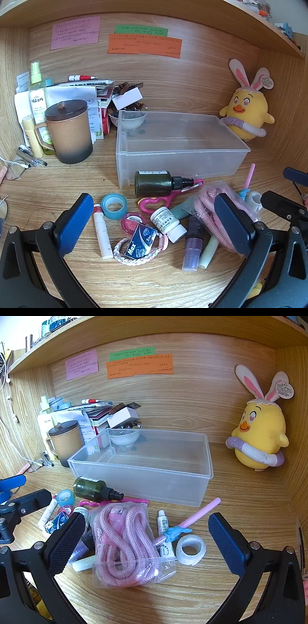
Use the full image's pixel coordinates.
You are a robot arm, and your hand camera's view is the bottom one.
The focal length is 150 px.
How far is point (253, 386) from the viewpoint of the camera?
27.1cm

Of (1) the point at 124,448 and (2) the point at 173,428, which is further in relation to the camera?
(2) the point at 173,428

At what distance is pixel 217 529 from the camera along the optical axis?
0.293ft

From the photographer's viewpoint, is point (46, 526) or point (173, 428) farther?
point (173, 428)

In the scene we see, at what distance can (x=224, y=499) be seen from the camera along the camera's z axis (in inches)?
10.01

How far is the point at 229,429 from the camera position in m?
0.401

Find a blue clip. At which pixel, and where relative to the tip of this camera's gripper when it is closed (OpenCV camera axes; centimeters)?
[174, 533], offset (3.4, 4.4, 5.0)

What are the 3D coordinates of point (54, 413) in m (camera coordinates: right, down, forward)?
(-0.291, -0.170, 0.333)

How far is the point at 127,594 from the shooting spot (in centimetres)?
12.9

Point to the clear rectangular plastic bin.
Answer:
(149, 467)

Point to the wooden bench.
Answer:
(230, 586)

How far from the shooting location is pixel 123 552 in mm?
148

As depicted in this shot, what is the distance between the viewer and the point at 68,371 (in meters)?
0.378

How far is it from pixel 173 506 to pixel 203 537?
76mm

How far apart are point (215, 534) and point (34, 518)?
325 millimetres

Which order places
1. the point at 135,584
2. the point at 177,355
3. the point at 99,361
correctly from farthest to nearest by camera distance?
the point at 99,361
the point at 177,355
the point at 135,584

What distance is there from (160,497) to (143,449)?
17.3 cm

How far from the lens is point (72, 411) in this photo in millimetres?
326

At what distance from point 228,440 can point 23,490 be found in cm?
57.1

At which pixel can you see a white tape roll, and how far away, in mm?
(190, 549), 182 mm

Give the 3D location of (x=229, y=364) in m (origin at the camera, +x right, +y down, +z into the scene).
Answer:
(0.214, -0.292, 0.286)
